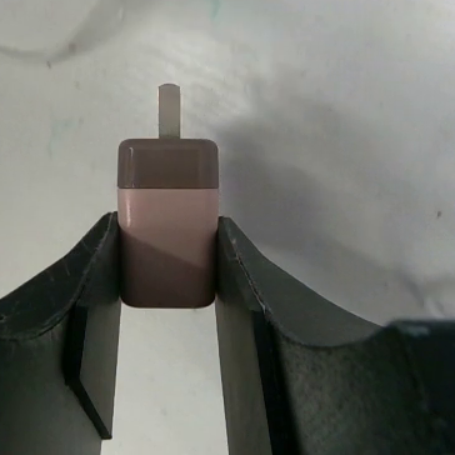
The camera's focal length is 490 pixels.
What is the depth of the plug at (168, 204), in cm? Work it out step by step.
Real size ≈ 6.0 cm
Edge pixels: (168, 85), (168, 308)
Apparent size = 308 − 85 = 223 px
Distance = focal length × real size / apparent size = 490 × 6.0 / 223 = 13.2 cm
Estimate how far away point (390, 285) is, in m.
0.17
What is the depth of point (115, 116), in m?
0.21
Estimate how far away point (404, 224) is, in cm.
15.9
